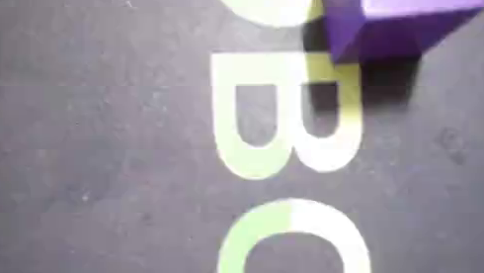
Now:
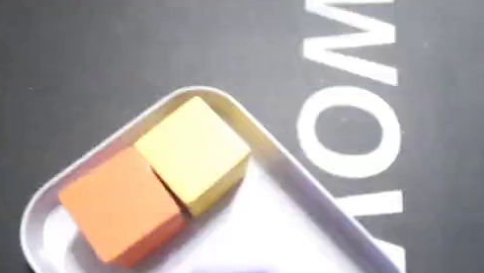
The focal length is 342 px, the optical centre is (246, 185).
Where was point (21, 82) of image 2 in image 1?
out of view
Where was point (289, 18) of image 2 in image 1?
out of view
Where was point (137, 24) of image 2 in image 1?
out of view
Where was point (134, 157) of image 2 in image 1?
out of view
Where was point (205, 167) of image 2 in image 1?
out of view
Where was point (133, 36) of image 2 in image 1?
out of view
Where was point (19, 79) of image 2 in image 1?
out of view
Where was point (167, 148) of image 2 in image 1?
out of view
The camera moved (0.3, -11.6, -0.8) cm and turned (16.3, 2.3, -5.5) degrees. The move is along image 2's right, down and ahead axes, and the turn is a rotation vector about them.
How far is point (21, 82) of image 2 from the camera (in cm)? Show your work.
Same point in image 1: out of view, so can't triangulate
Depth ≈ 11.8 cm
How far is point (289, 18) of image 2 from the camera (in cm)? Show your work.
Same point in image 1: out of view, so can't triangulate
Depth ≈ 12.9 cm
